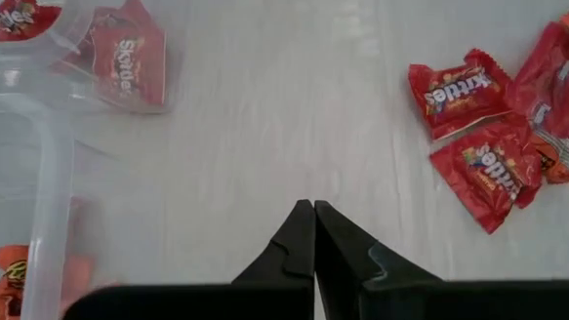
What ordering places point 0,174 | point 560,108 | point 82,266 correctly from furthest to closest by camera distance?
1. point 0,174
2. point 82,266
3. point 560,108

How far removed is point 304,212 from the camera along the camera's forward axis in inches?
3.73

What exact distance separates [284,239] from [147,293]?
0.044 metres

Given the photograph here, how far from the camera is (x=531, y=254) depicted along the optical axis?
247mm

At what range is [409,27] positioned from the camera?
0.978 feet

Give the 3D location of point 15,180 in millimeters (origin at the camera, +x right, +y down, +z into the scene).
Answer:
(-274, 21, 319)

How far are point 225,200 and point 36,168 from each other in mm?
203

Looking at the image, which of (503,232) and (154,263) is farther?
(154,263)

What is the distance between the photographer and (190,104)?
0.311m

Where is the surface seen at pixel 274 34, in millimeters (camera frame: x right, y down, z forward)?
(-10, -124, 315)

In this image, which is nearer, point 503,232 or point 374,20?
point 503,232

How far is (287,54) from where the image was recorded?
0.309 m

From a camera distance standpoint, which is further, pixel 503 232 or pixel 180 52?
pixel 180 52

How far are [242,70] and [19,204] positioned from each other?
260 mm

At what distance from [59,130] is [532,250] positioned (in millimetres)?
334

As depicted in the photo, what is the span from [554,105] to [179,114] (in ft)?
1.044

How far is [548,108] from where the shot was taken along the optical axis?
238mm

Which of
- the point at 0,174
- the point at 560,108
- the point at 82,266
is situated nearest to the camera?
the point at 560,108

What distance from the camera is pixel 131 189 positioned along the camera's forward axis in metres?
0.301

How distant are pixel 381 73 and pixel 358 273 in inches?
10.36

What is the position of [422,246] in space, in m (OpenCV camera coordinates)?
(0.114, 0.071, 0.258)

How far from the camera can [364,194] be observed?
0.895 feet

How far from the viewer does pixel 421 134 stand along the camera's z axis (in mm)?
277
